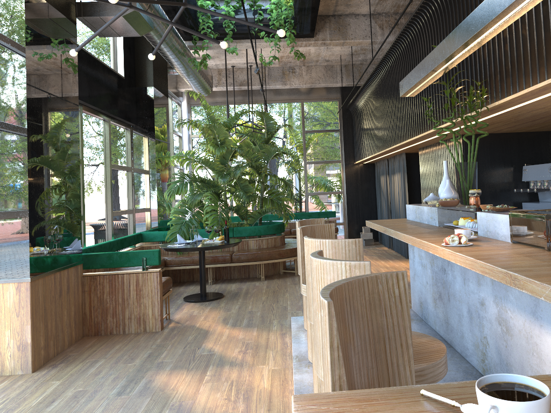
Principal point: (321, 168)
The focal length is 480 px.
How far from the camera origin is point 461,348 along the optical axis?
11.4ft

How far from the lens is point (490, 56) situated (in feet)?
13.7

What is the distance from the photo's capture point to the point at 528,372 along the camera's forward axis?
249cm

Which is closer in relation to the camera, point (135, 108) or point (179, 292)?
point (179, 292)

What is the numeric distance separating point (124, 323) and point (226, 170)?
3985mm

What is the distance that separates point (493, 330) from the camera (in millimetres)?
2901

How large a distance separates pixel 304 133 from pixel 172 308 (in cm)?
714

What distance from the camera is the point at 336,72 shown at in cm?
1173

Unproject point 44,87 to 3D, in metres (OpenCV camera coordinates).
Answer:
(-2.52, -0.73, 4.35)

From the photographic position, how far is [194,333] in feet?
15.9

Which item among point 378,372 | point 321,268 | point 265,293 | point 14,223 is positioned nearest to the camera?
point 378,372

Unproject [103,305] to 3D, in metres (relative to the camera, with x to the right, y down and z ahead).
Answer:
(-2.25, 1.42, 4.96)

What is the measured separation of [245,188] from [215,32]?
271 cm

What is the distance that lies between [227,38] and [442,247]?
6.13 m

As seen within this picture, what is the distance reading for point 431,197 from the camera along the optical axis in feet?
13.5

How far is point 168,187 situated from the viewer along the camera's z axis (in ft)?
26.5

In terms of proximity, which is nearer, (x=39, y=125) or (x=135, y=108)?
(x=39, y=125)

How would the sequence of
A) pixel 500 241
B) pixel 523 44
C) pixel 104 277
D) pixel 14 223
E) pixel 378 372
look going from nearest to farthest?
pixel 378 372 → pixel 500 241 → pixel 523 44 → pixel 14 223 → pixel 104 277

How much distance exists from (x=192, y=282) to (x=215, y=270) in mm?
401

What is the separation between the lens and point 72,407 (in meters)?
3.23

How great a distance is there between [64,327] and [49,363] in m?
0.43

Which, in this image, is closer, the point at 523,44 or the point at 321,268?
the point at 321,268

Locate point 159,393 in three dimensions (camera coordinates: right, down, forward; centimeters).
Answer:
(-114, 160, 339)
